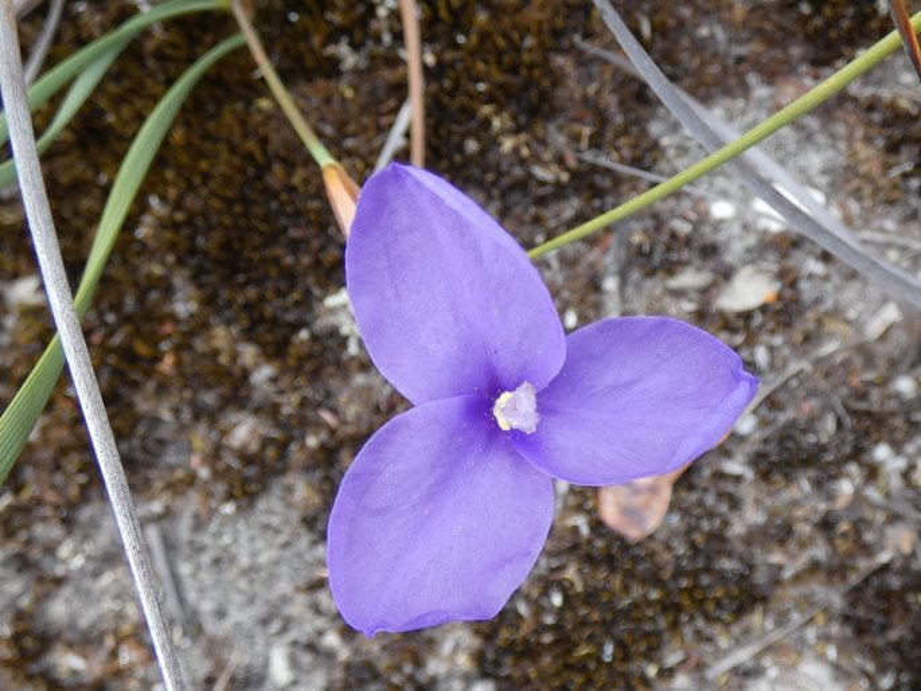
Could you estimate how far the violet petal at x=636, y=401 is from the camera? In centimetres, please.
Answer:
13.6
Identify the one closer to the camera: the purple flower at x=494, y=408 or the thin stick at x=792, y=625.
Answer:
purple flower
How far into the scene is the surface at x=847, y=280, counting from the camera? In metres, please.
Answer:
0.187
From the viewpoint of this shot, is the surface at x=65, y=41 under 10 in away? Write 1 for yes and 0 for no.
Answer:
1
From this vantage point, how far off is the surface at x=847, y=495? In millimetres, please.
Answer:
190
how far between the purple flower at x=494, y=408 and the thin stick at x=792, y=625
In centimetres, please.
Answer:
7.3
